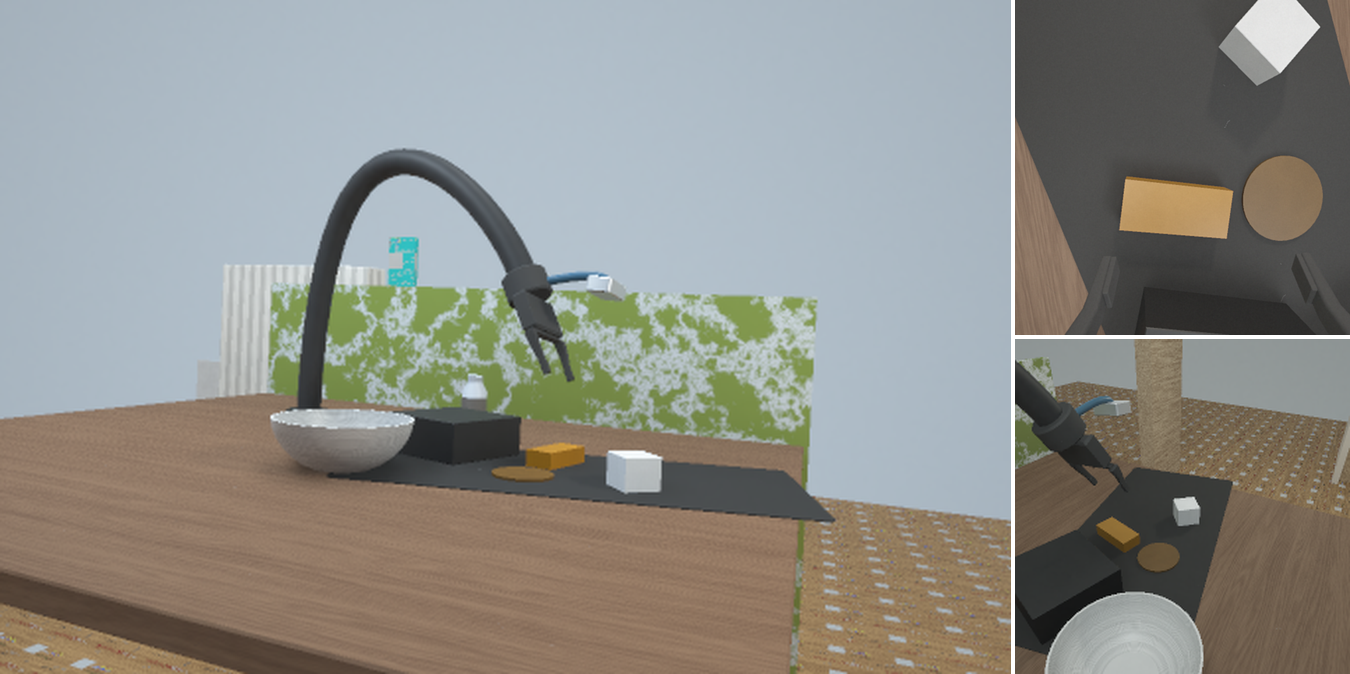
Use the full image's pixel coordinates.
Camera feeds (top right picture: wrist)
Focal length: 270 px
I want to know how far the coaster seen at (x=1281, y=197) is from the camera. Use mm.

272

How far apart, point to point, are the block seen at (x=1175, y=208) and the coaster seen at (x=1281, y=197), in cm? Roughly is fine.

11

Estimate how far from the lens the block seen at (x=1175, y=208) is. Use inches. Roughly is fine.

9

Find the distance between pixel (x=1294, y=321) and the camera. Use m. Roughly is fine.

0.25

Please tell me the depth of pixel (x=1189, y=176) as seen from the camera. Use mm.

260

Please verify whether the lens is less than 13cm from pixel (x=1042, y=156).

No.

